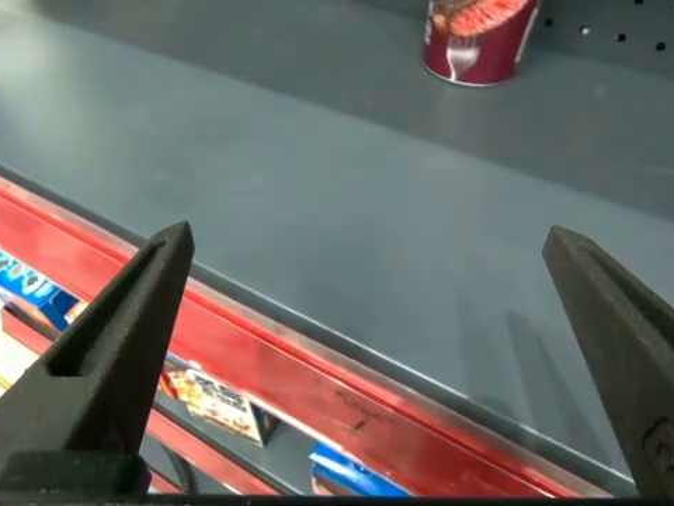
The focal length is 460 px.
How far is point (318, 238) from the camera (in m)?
0.239
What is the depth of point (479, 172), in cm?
26.6
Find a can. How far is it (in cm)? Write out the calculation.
Position in the image: (476, 28)
Edge pixels: (426, 42), (524, 42)
Span in the image = 524 - 426 = 98 px
True span ≈ 7.1 cm
Distance = focal length × true span / span in the image = 460 × 7.1 / 98 = 33.3 cm
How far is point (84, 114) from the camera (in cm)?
31.4
